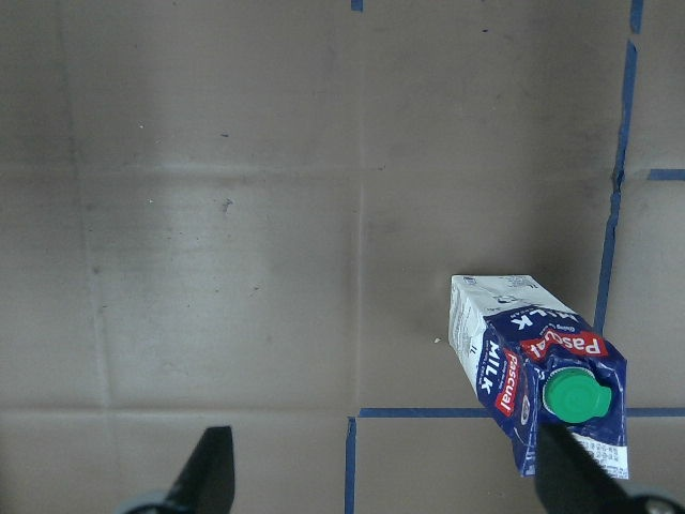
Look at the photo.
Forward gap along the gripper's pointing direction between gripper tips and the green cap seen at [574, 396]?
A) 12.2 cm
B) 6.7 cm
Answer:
A
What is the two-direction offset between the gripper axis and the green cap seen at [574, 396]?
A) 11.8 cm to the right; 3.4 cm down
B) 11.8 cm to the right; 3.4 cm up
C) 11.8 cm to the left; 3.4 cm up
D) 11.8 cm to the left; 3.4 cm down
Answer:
A
